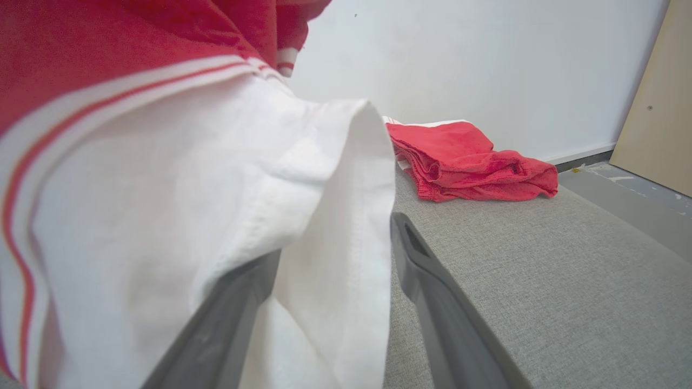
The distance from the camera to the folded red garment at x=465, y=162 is 25.6 cm.
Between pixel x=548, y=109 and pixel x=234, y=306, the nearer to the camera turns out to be pixel x=234, y=306.
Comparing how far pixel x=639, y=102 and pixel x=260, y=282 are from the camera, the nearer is pixel x=260, y=282.
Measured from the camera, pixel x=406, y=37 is 57.9 cm away.
